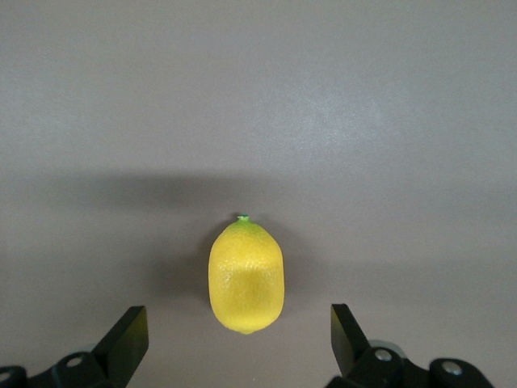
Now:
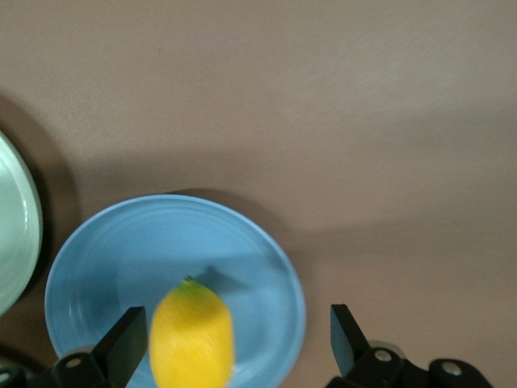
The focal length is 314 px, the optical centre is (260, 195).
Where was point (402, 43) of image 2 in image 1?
[39, 64]
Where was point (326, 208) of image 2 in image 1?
out of view
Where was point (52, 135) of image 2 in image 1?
out of view
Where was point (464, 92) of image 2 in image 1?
[95, 115]
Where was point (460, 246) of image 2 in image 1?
[97, 256]
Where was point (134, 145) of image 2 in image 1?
out of view
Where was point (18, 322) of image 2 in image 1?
out of view
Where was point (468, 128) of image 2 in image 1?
[100, 148]
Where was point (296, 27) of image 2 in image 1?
out of view
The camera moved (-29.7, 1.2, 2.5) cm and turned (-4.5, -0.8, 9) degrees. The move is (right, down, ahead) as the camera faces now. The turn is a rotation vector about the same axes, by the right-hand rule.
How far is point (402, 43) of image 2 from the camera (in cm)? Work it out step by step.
Match in image 1: (39, 64)
Lens distortion: small
Without the rotation = (39, 64) rotated by (4.5, 0.8, -9) degrees = (19, 73)
Parallax in x = 19 − 402 = -383 px
Pixels from centre = 19 − 260 = -241 px
Depth = (focal length × move right − pixels from centre × move ahead) / parallax = (314 × (-29.7) − (-241) × 2.5) / (-383) = (-9325.8 − (-602.5)) / (-383) = -8723.3 / (-383) = 22.8 cm
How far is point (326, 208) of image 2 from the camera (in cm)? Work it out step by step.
Match in image 1: out of view, so can't triangulate
Depth by eye ≈ 24.9 cm
